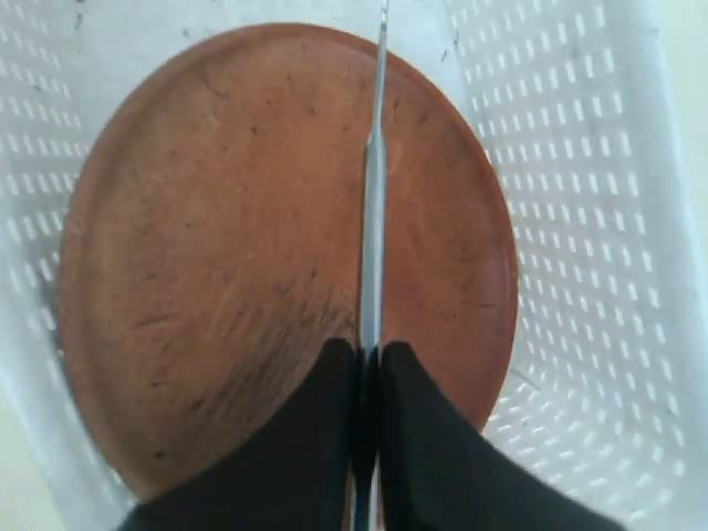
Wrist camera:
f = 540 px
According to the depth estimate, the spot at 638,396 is sixteen centimetres from the camera.
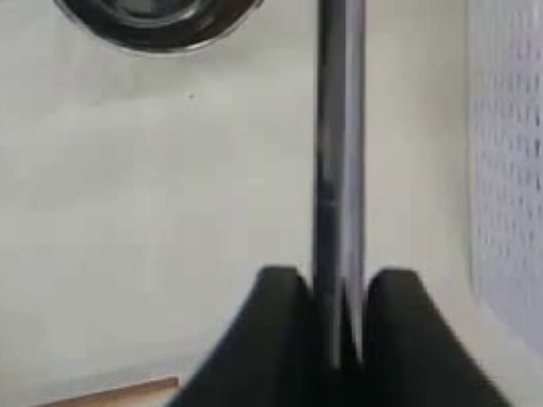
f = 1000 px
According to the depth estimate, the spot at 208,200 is thirty-six centimetres from the camera.
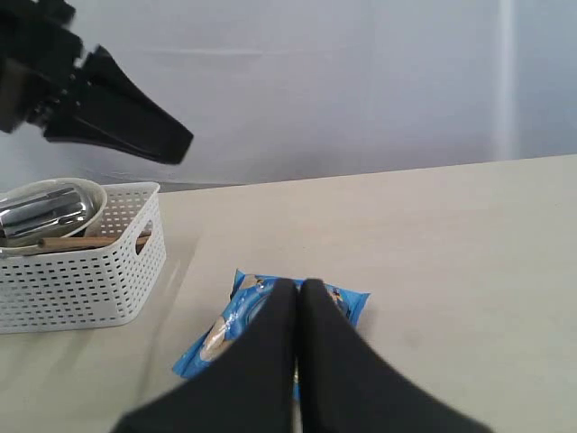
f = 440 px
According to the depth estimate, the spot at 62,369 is thirty-nine centimetres from the camera.
